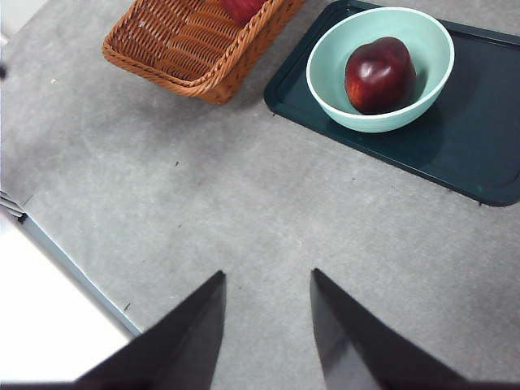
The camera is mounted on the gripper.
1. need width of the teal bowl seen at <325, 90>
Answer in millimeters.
Approximately 121 mm.
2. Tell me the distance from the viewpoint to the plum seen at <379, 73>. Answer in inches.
Roughly 12.2 in.
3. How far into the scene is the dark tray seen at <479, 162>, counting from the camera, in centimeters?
Maybe 30.5 cm.
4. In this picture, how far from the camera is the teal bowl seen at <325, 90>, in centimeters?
Maybe 34.4 cm.
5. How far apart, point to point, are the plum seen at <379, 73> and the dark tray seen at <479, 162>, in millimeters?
I'd say 111 mm.
